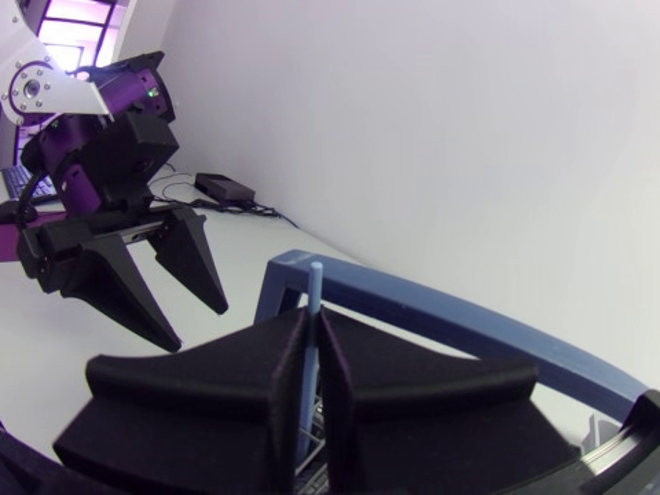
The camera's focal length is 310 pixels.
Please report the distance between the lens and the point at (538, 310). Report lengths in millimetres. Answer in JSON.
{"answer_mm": 529}

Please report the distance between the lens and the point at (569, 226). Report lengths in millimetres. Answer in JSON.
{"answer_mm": 479}

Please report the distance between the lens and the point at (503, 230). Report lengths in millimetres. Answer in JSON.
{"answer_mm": 571}

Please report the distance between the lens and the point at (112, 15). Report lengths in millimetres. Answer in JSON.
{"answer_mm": 2410}

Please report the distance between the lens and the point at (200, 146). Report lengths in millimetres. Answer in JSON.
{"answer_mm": 1331}

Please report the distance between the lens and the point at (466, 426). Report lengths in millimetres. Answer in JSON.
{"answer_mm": 38}

